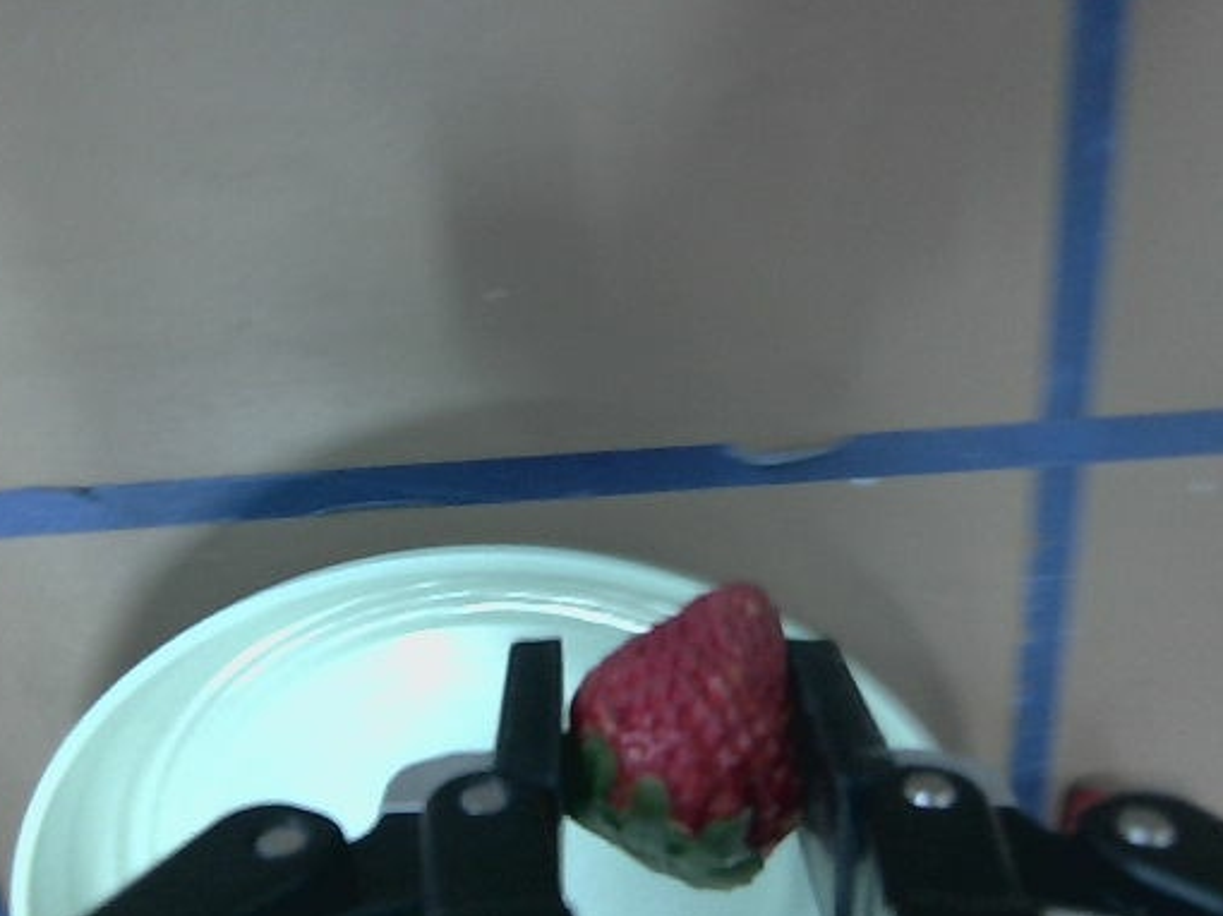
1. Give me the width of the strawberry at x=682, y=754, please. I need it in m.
0.026
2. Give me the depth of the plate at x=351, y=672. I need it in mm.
230
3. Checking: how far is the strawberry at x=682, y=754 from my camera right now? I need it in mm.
124
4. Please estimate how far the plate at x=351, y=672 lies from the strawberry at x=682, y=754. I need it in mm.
123
